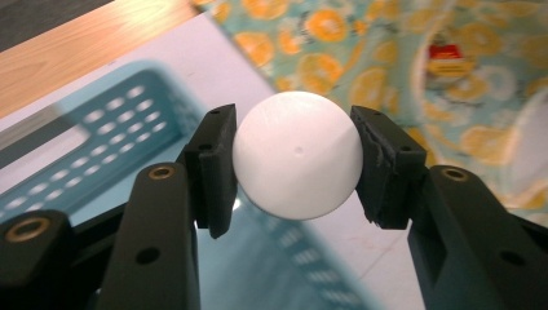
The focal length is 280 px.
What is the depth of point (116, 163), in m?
0.223
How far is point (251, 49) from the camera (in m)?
0.285
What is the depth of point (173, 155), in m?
0.242
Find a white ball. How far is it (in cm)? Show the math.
Pixel: (295, 154)
Opposite edges: (234, 156), (362, 156)
Size in pixels = 362 - 234 = 128 px
Real size ≈ 3.8 cm
Depth = focal length · real size / size in pixels = 280 · 3.8 / 128 = 8.3 cm
